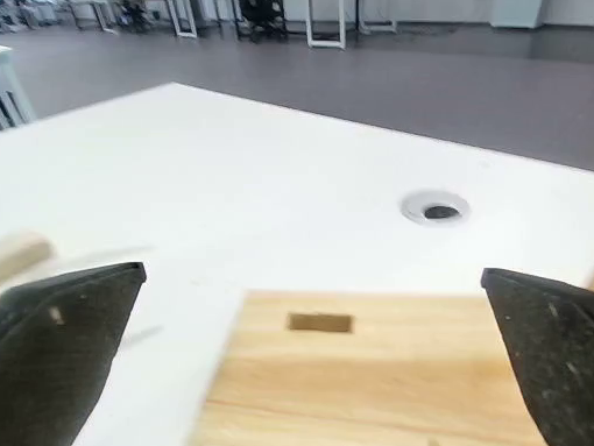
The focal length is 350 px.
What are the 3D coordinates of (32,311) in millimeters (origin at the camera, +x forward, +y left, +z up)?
(63, 46, -16)

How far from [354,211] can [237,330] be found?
0.17 meters

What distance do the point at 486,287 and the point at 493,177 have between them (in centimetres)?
30.0

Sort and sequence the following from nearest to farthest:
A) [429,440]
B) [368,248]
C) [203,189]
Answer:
[429,440], [368,248], [203,189]

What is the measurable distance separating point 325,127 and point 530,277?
1.473ft

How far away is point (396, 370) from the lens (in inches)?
6.23

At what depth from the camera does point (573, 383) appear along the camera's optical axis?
2.38 inches

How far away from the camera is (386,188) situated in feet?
1.15

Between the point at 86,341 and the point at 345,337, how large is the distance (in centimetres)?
12.7

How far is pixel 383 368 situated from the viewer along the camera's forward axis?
160 millimetres

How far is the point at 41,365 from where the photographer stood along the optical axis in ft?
0.21

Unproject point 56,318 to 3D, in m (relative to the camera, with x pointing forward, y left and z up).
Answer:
(0.068, 0.045, -0.018)

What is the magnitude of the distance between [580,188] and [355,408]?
313mm

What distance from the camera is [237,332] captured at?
189 mm

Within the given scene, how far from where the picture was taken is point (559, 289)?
6.7cm

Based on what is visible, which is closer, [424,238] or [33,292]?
[33,292]

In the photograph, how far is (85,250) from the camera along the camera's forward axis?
30.9 centimetres

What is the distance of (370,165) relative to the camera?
0.39 meters

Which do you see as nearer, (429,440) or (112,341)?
(112,341)

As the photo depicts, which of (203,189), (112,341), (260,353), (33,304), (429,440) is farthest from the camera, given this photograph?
(203,189)

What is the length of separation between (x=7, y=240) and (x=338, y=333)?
273 mm

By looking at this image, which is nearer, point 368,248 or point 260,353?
point 260,353

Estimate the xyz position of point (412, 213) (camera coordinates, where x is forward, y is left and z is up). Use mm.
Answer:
(310, -103, 8)
